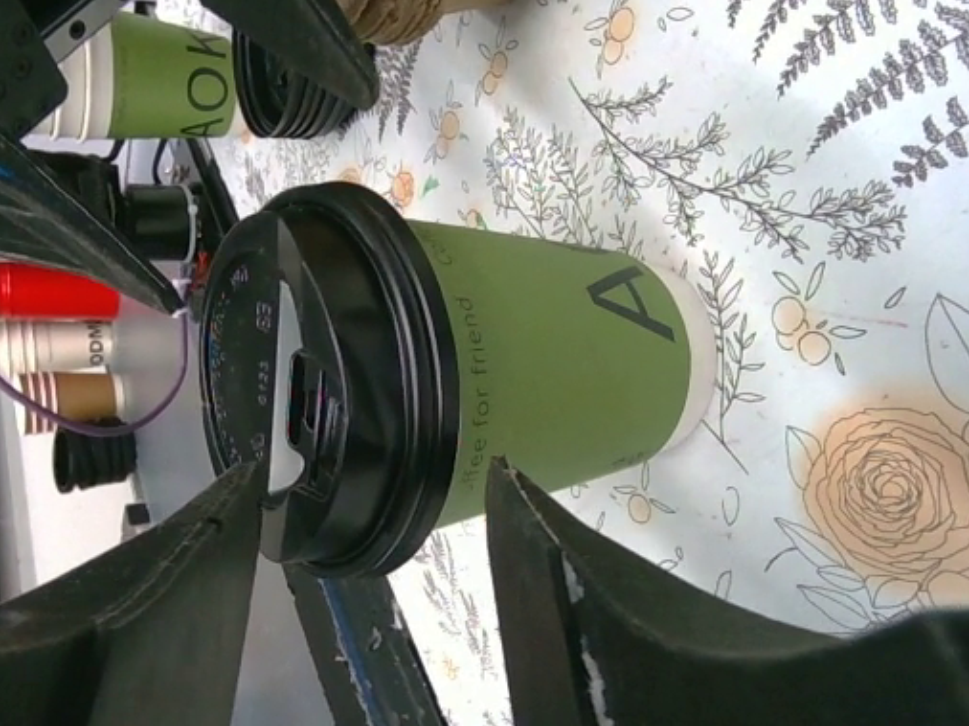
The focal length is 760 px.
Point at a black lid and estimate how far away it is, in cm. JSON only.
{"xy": [330, 261], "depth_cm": 14.9}
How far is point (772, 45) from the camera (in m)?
0.187
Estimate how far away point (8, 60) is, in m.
0.207
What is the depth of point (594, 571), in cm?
9.1
